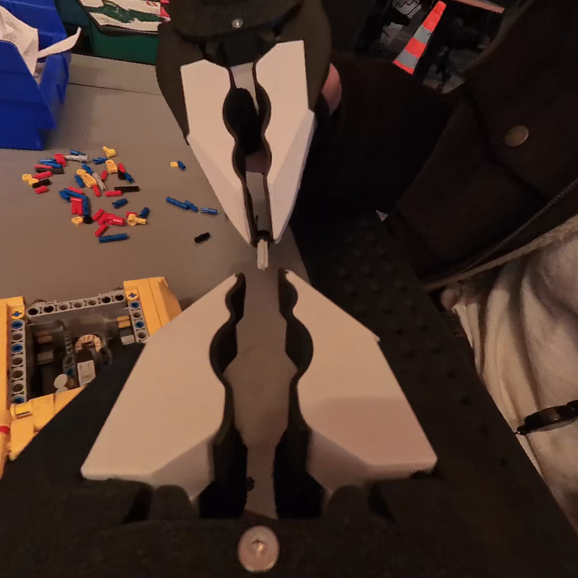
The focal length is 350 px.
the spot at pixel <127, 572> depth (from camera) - 0.04 metres
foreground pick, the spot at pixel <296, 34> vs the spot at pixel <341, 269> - the spot at pixel <296, 34>
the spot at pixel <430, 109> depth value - 0.36 metres
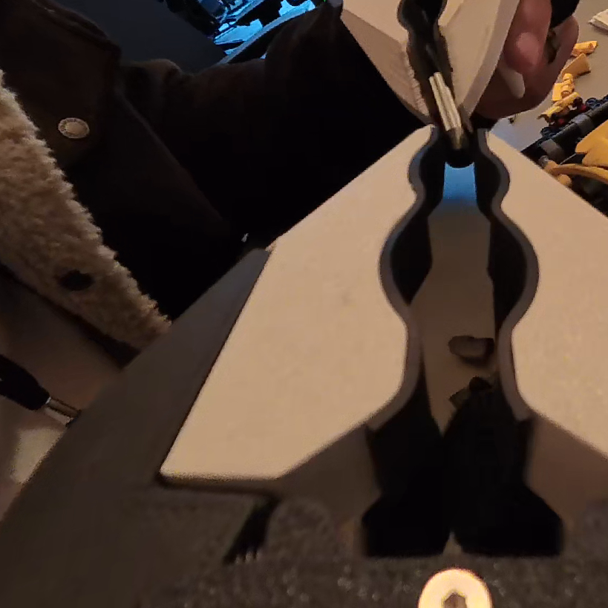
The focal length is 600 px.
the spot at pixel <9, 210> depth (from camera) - 0.33 metres
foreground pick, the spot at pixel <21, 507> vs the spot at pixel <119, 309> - the spot at pixel <21, 507>
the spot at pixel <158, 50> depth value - 1.35 metres
